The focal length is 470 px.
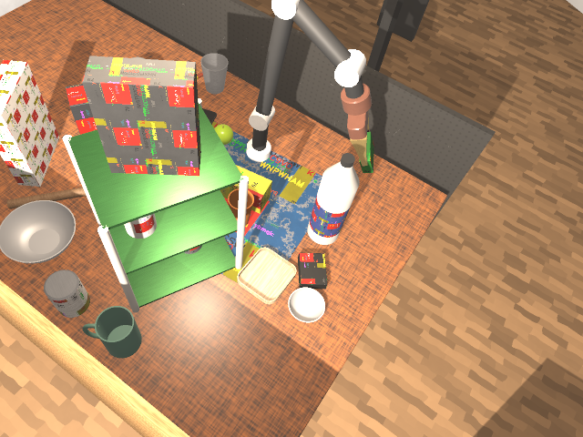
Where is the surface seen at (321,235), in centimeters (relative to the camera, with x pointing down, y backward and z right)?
(4.4, -123.8, 7.6)

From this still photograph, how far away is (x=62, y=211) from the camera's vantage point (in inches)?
46.73

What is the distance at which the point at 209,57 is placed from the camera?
4.897ft

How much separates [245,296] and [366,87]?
1.895 feet

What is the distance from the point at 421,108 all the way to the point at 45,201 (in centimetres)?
103.7

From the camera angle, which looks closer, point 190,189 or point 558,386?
point 190,189

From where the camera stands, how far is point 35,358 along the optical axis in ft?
5.983

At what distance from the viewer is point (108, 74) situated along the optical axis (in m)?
0.703

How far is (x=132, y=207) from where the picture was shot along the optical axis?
2.744 ft

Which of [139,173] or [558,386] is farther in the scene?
[558,386]

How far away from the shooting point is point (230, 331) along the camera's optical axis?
3.656 feet

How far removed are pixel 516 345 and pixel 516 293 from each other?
10.22 inches

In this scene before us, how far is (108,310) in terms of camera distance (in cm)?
99.8

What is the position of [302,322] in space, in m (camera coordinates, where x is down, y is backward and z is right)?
(0.255, -1.150, 0.027)

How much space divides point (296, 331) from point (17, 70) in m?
0.926

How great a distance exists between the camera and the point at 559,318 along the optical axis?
2216mm

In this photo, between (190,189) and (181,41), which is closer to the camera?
(190,189)
